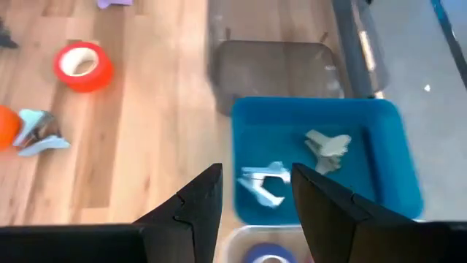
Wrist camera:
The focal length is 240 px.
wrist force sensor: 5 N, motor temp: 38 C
Sideways distance, fingertips to the blue bin near [395, 146] in millimeters?
=> right: 166mm
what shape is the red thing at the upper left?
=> A round ring
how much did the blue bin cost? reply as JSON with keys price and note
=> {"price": null, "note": "can't tell the price from a photo"}
would 300mm of forward travel leave the gripper short of the blue bin near [395, 146]
Return a boolean.
=> false
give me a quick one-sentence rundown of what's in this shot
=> A dark gripper hangs over a wooden surface with a blue bin holding a couple of pale items, a greyish see-through bin behind it, and some colourful objects off to the left.
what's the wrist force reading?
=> 5 N
